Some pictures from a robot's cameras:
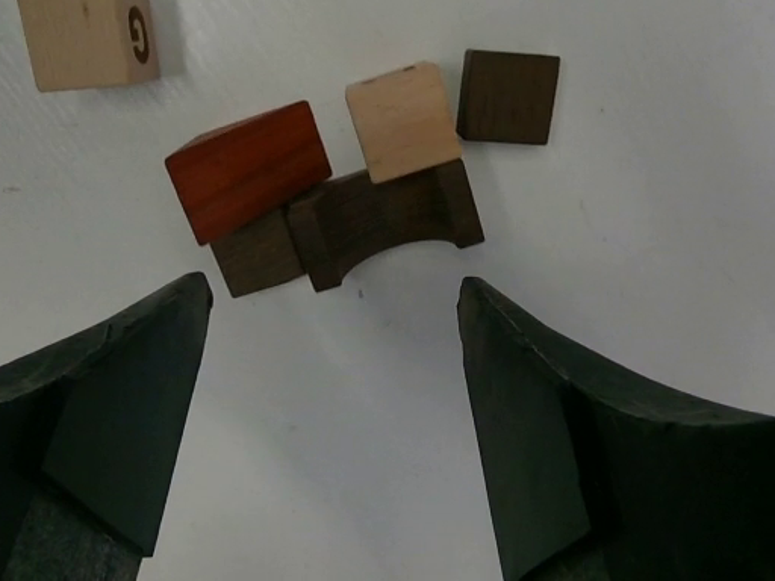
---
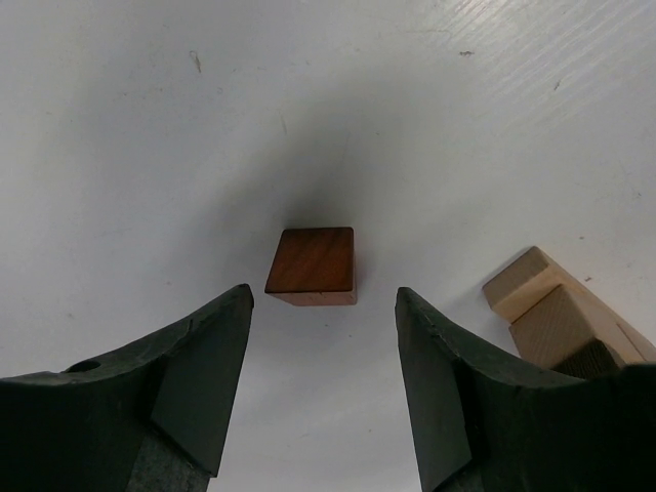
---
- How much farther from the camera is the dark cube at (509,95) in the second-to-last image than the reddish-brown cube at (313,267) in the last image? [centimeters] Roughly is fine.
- 5 cm.
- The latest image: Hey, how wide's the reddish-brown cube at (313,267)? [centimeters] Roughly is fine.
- 3 cm.
